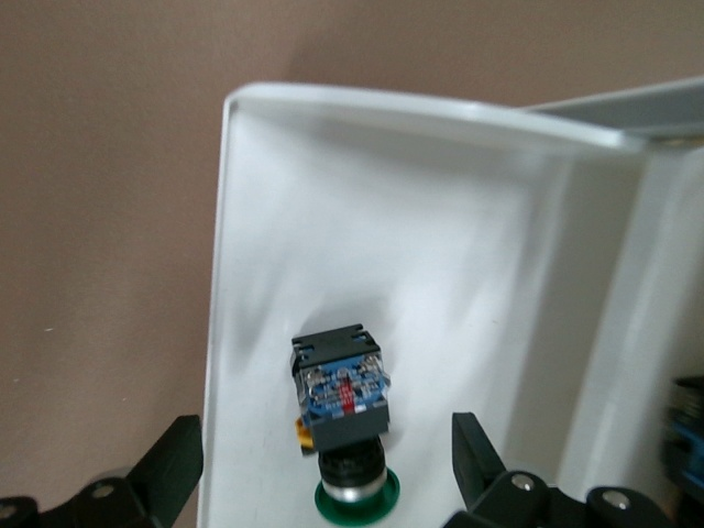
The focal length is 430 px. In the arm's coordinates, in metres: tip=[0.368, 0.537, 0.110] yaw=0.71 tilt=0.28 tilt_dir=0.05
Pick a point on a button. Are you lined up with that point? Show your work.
Button: at (342, 413)
Where the gripper would land: (324, 412)
Error right in the image ≈ 0.007 m
Error up in the image ≈ -0.001 m
Image right, in the arm's axes = (cos(yaw), sin(yaw)) = (cos(0.71), sin(0.71)) = (0.758, 0.652)
Image up, in the arm's axes = (-sin(yaw), cos(yaw)) = (-0.652, 0.758)
Move = error right · image right + error up · image up = 0.007 · (0.758, 0.652) + (-0.001) · (-0.652, 0.758) = (0.006, 0.004) m
Goal = tip + move = (0.368, 0.537) + (0.006, 0.004) = (0.374, 0.541) m
Distance to move = √(0.006² + 0.004²) = 0.007 m
Lined up (within 0.02 m)? 0.007 < 0.02, so yes
